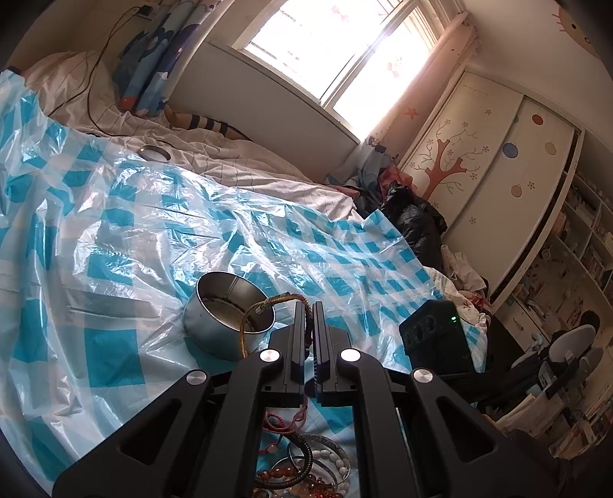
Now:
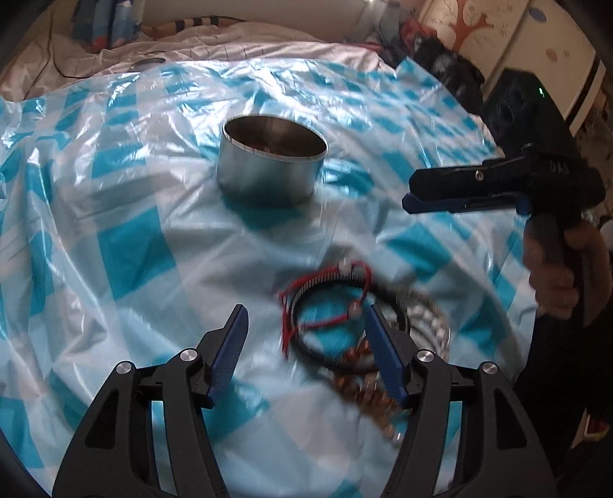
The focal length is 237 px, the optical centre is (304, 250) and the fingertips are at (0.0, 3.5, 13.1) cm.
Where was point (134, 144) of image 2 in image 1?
[125, 257]
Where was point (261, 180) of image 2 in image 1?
[216, 339]
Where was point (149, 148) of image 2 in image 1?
[137, 268]
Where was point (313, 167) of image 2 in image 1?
[259, 338]
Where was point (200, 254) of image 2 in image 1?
[164, 381]
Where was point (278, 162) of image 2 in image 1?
[231, 330]
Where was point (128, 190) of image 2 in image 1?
[115, 305]
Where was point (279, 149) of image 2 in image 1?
[236, 309]
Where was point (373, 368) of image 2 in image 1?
[282, 486]
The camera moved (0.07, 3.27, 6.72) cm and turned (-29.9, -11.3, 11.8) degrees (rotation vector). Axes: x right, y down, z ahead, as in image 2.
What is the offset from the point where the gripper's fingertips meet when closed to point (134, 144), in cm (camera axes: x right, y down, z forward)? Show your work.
In image 1: (125, 257)
Lens distortion: too large to triangulate
Depth ~ 18.0 cm
Right of the camera ~ -17.7 cm
Down from the camera ~ -10.9 cm
Offset = (right, down, depth) - fingertips = (-17.7, -10.9, 18.0) - (0.0, 3.5, 13.1) = (-17.7, -14.4, 4.9) cm
If I closed now, would that point be between the fingertips? no
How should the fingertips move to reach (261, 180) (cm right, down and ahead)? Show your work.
In image 1: (216, 339)
Lens distortion: too large to triangulate
Depth ~ 17.6 cm
Right of the camera ~ -3.4 cm
Down from the camera ~ -5.4 cm
Offset = (right, down, depth) - fingertips = (-3.4, -5.4, 17.6) - (0.0, 3.5, 13.1) = (-3.4, -8.9, 4.5) cm
If I closed now, would that point be between the fingertips? no
